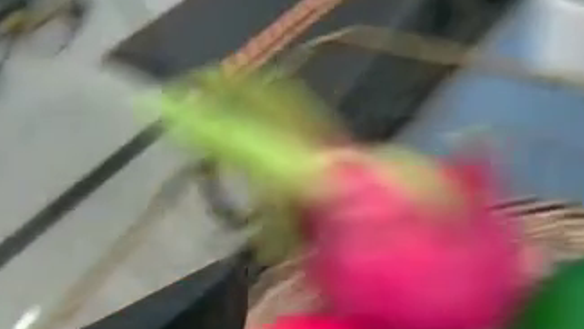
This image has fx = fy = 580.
**how far away is pixel [191, 8] from pixel [119, 51]
(Unit: m) Reply in plain English.**
The vector from pixel [119, 51] to pixel [191, 8] has a length of 0.31 metres.

**how far is pixel [49, 33] from pixel [342, 268] in real life
(Unit: m) Reply in plain English.**
The real-world distance between pixel [342, 268] and pixel [49, 33] is approximately 2.29 metres.

**From the camera's point of view, which is nearer: pixel [342, 268] or pixel [13, 326]? Reply in plain English.**
Of pixel [342, 268] and pixel [13, 326], the lower depth value goes to pixel [342, 268].

**Depth of pixel [49, 33] from the viewer (m)? Reply in plain English.**
In camera coordinates, pixel [49, 33] has a depth of 2.27 metres.

**Tell me which of pixel [24, 310] and pixel [6, 53] is more distant from the lens. Reply in plain English.**
Given pixel [24, 310] and pixel [6, 53], the farther one from the lens is pixel [6, 53].

